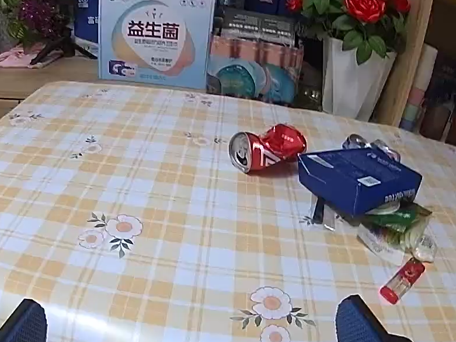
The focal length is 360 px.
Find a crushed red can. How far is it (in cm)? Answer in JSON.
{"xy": [254, 152], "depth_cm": 45.7}
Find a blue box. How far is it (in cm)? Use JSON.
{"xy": [354, 181], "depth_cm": 39.8}
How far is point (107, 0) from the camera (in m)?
0.740
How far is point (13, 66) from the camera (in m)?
0.936
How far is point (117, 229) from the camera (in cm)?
38.0
